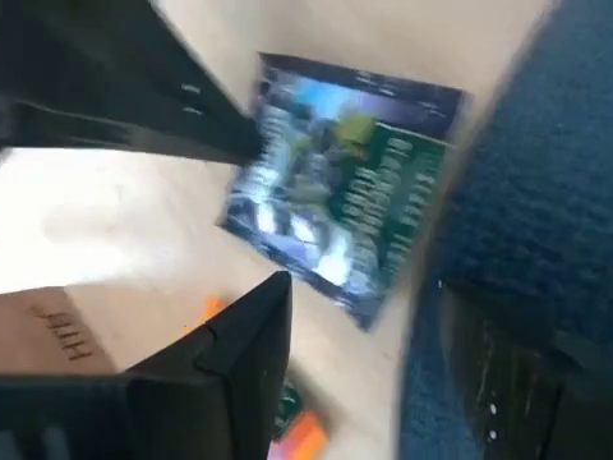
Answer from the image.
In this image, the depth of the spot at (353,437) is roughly 0.130 meters.
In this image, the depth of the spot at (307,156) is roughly 0.134 meters.
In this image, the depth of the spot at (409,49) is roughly 0.113 meters.
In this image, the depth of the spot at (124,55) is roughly 0.115 meters.
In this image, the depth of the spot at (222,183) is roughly 0.157 meters.
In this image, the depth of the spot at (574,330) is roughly 0.093 meters.
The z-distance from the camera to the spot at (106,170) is 0.200 meters.
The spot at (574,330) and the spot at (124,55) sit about 0.135 meters from each other.
